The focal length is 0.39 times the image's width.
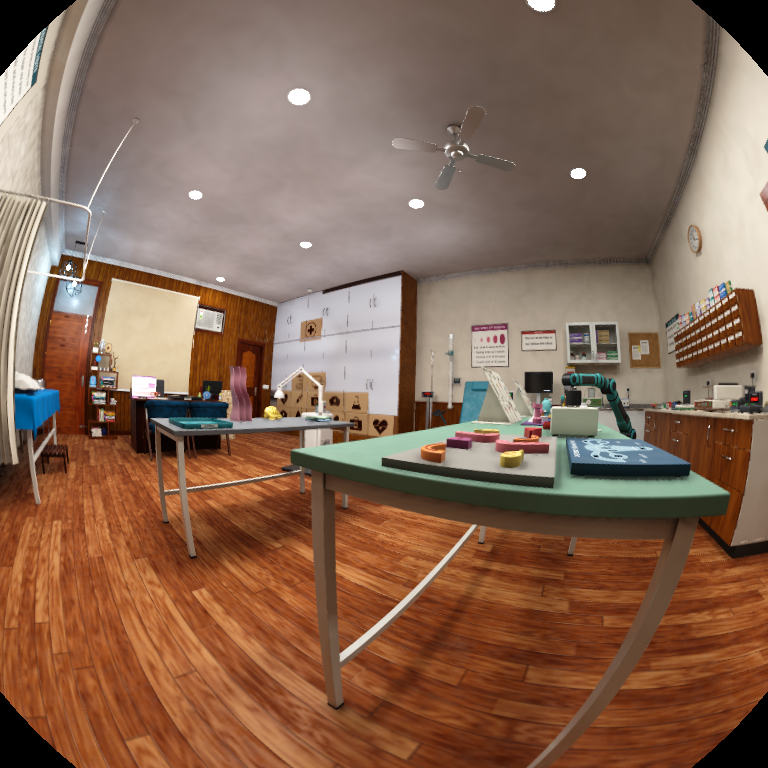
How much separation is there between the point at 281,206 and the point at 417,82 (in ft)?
7.474

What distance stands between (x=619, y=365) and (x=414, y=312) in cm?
369.6

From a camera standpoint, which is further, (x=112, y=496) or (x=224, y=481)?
(x=224, y=481)

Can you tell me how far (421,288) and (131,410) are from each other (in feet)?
17.843

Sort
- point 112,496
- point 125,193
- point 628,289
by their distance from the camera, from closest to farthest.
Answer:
point 112,496 → point 125,193 → point 628,289

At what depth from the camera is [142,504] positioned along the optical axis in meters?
1.630

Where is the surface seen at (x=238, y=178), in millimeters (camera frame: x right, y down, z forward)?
(-1586, -2241, 2415)

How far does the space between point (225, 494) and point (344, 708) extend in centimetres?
219.8

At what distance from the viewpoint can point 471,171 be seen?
2379mm

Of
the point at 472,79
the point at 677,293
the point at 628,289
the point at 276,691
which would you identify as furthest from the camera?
the point at 628,289

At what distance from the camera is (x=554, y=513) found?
0.276 metres

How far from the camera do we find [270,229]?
3590mm

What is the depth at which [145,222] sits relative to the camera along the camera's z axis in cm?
278.5

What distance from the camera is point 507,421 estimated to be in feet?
4.283

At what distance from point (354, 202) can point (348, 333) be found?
2850 mm

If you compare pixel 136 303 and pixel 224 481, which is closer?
pixel 224 481

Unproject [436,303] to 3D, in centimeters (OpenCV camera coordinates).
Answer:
(96.7, -148.2, 526.6)

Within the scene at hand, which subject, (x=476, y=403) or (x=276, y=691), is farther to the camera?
(x=476, y=403)

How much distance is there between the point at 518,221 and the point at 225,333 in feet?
19.638

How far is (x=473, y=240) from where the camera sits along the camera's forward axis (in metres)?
3.804

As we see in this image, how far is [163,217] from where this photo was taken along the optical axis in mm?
2801

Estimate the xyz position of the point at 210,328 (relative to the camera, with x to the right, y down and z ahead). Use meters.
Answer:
(-3.675, -1.176, 5.469)

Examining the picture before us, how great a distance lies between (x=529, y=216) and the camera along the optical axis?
298.5 centimetres
